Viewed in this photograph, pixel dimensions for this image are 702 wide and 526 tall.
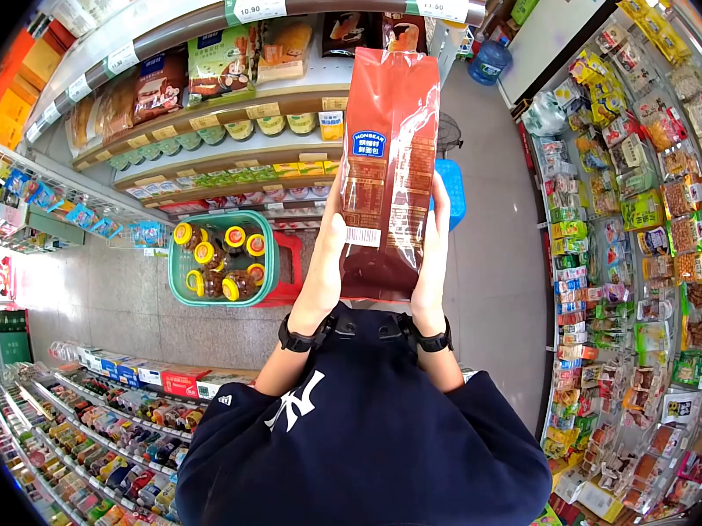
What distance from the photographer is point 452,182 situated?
108.8 centimetres

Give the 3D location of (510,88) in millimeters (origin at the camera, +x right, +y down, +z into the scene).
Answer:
(1277, -1423, 1570)

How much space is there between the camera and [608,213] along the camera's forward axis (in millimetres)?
1051

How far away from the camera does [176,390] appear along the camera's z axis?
1218mm

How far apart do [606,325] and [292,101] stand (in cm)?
188.6

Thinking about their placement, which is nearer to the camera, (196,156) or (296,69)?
(296,69)

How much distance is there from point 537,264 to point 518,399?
39.39 inches

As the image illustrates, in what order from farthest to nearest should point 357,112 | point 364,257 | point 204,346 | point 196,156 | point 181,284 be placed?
1. point 204,346
2. point 181,284
3. point 196,156
4. point 364,257
5. point 357,112

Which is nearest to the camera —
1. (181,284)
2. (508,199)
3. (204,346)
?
(181,284)

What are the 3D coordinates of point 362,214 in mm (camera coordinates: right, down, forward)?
(10, -42, 233)

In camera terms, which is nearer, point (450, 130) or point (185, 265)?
point (185, 265)

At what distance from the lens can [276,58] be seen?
340mm

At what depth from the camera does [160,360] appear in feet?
4.772

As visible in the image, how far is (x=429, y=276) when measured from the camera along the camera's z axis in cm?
25.6

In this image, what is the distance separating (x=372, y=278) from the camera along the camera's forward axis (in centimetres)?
26.6

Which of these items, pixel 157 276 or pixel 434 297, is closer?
pixel 434 297

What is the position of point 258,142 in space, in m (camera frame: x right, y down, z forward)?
(-0.225, -0.287, 0.576)

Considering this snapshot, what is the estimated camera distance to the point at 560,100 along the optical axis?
45.02 inches

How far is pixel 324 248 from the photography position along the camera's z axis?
0.790 feet

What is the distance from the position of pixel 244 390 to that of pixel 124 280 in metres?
1.938

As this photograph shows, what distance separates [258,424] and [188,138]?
2.042 feet

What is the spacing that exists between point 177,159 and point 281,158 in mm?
300

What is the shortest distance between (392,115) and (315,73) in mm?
284
